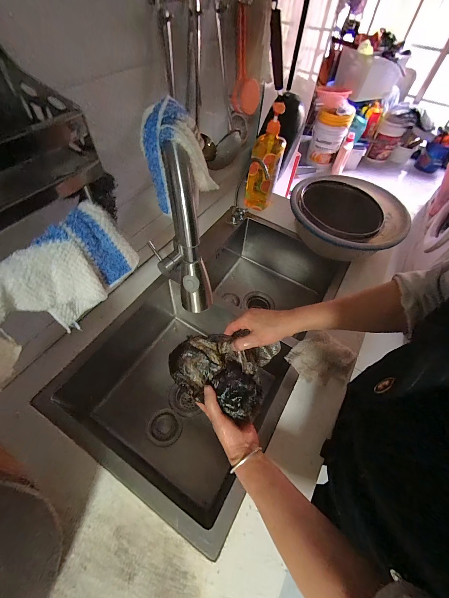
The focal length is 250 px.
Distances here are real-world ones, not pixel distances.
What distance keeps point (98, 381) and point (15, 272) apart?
0.526 m

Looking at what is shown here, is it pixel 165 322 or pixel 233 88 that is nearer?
pixel 233 88

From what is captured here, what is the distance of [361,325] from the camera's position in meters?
0.436

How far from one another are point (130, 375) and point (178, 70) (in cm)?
77.0

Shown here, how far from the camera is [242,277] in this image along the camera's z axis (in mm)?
1019

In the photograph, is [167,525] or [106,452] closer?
[167,525]

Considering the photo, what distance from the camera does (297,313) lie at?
1.416 feet

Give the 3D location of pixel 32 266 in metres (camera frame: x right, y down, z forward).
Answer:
(-0.216, -0.037, 0.285)

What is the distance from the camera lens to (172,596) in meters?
0.367

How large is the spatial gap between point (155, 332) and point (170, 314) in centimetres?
7.7

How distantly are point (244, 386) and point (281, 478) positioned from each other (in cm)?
14.1

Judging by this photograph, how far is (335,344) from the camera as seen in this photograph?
0.596 metres

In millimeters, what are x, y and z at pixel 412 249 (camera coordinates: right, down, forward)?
(1402, -366, 1896)

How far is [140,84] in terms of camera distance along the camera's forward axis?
482 millimetres

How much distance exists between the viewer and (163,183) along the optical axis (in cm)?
34.1

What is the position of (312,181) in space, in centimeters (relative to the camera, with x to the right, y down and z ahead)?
(28.9, -38.5, 83.5)

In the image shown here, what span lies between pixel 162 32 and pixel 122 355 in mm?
743

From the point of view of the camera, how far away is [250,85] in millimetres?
645

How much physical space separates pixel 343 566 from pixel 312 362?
33.7cm

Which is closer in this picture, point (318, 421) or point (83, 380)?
point (318, 421)

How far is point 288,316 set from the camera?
43.3 centimetres

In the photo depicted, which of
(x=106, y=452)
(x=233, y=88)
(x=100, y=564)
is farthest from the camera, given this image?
(x=233, y=88)

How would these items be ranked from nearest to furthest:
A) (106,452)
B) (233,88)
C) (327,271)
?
(106,452) → (233,88) → (327,271)
